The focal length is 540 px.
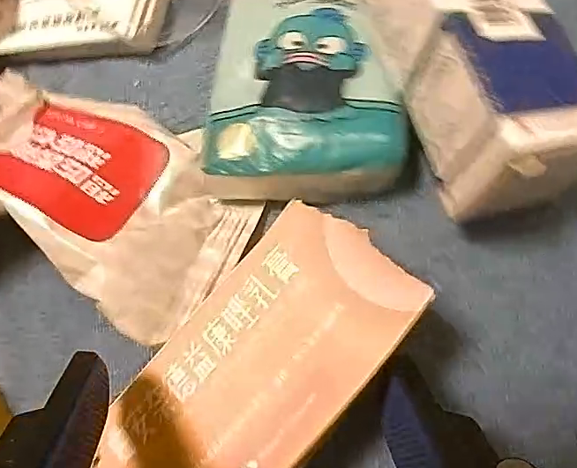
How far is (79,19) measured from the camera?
0.676ft

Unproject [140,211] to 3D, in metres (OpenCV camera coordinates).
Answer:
(-0.043, -0.007, 0.154)

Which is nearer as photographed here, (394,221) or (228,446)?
(228,446)

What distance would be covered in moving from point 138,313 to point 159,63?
0.10 metres

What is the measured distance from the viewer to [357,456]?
0.13m

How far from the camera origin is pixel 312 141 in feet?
0.47

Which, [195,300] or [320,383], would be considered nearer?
[320,383]

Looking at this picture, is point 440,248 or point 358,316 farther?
point 440,248

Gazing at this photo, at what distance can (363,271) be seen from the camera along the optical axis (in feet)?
0.38

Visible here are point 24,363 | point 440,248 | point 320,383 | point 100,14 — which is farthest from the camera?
point 100,14

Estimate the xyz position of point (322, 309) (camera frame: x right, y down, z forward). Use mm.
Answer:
(7, 16, 116)

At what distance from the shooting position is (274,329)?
11.8 cm

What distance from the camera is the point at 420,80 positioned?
5.05 inches

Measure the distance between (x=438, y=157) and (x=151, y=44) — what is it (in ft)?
0.41

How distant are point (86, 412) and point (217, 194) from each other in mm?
79

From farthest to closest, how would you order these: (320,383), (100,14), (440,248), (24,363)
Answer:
(100,14) → (24,363) → (440,248) → (320,383)

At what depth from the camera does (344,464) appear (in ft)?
0.44

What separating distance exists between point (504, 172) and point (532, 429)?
0.07 metres

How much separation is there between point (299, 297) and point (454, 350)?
4.7 centimetres

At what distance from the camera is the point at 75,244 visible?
0.483 feet

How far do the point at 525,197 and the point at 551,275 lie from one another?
2.4 cm

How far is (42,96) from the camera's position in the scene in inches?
7.15

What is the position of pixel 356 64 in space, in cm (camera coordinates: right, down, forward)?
(2.0, -4.8, 15.0)
